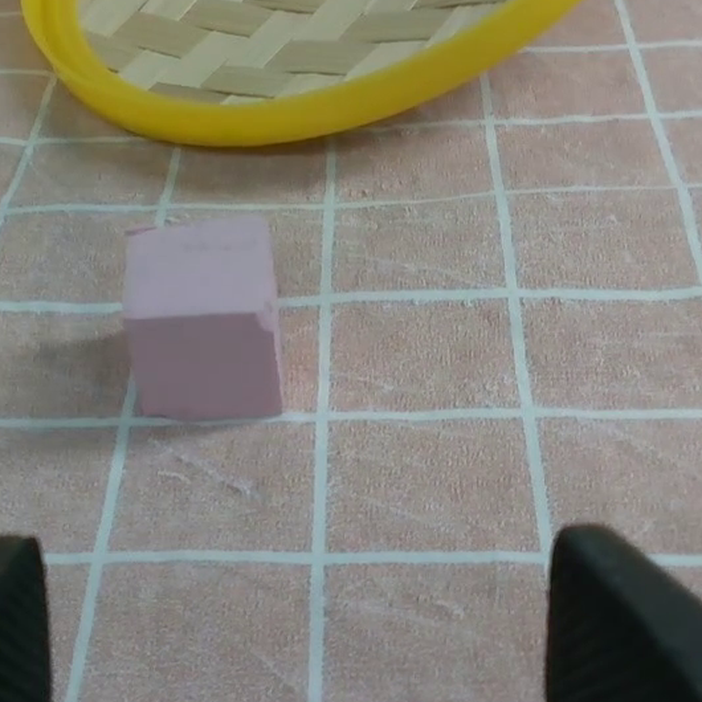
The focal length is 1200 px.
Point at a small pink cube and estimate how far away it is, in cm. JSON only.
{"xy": [200, 305], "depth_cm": 26.9}
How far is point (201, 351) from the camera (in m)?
0.276
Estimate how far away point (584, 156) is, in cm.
34.9
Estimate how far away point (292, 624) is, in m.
0.248
